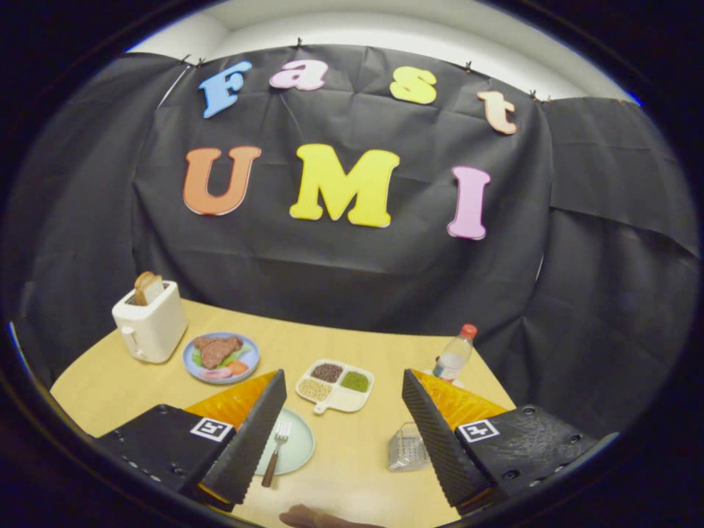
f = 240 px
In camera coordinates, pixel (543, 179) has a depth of 70.1 cm.
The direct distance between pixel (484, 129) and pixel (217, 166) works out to 105.2 cm.
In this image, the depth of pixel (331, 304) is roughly 82.9 cm.
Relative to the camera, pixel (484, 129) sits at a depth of 68.8 cm.
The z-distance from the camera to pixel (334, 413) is 38.6 cm.
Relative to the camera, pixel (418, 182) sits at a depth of 74.4 cm.
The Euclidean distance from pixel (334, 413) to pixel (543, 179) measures 120.9 cm.
